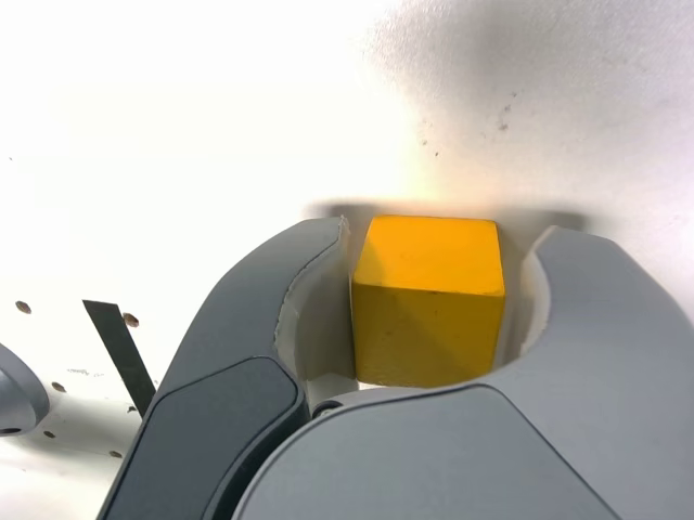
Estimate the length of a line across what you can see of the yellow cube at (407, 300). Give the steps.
Actual span ≈ 3.9 cm
Endpoints: (352, 298), (503, 305)
Span in the image = √((503 - 352)² + (305 - 298)²) = 151 px
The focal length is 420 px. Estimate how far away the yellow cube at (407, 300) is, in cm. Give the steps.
Depth = focal length × actual span / span in the image = 420 × 3.9 / 151 = 10.8 cm
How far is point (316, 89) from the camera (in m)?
0.127
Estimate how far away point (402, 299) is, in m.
0.112
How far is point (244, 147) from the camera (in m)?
0.143
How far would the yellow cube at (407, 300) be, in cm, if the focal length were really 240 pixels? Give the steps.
Depth = focal length × actual span / span in the image = 240 × 3.9 / 151 = 6.2 cm
